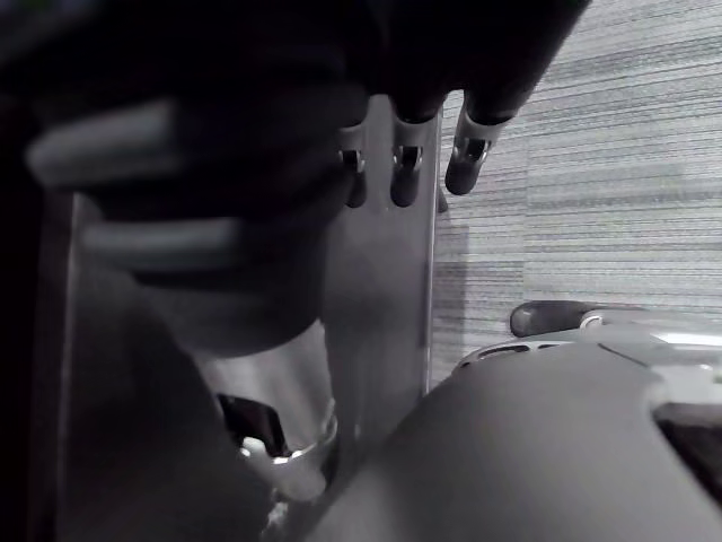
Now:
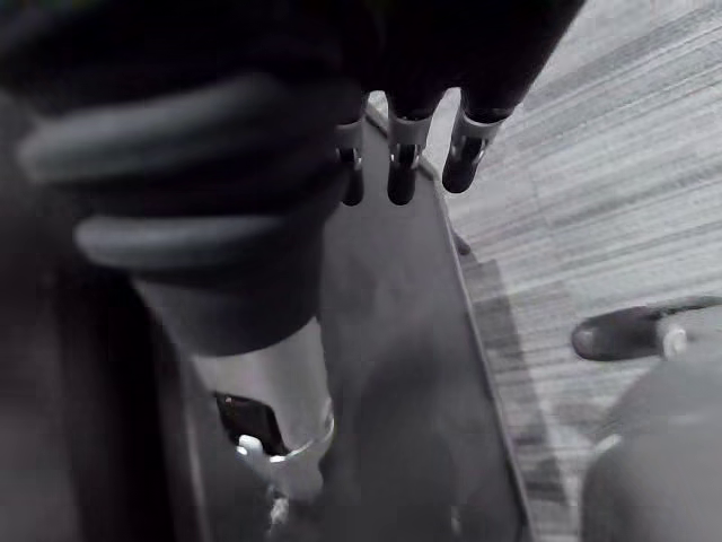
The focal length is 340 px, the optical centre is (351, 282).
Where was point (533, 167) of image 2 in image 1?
[533, 142]
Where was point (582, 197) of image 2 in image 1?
[568, 185]
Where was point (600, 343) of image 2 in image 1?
[534, 325]
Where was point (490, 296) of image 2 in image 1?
[451, 259]
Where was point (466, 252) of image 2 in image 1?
[443, 210]
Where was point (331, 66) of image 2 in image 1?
on the gripper
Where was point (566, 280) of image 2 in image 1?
[526, 262]
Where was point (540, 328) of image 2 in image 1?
[487, 299]
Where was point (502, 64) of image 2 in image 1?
on the gripper
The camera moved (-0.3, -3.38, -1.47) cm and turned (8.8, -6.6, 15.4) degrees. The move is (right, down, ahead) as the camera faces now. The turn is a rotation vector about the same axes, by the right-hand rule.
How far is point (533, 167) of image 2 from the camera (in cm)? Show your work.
In image 1: (533, 142)
Lens distortion: small
With the camera's turn undone = (533, 142) rotated by (-8.8, 6.6, -15.4) degrees = (535, 145)
Shift in y = 145 - 167 = -22 px
Pixels from centre = 145 - 282 = -137 px
Depth = (focal length × move down - pixels from centre × move ahead) / shift = (340 × (-3.38) - (-137) × (-1.47)) / (-22) = (-1149.2 - 201.39) / (-22) = -1350.59 / (-22) = 61.4 cm
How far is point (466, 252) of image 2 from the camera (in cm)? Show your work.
In image 1: (443, 210)
Lens distortion: small
With the camera's turn undone = (443, 210) rotated by (-8.8, 6.6, -15.4) degrees = (467, 234)
Shift in y = 234 - 252 = -18 px
Pixels from centre = 234 - 282 = -48 px
Depth = (focal length × move down - pixels from centre × move ahead) / shift = (340 × (-3.38) - (-48) × (-1.47)) / (-18) = (-1149.2 - 70.56) / (-18) = -1219.76 / (-18) = 67.8 cm
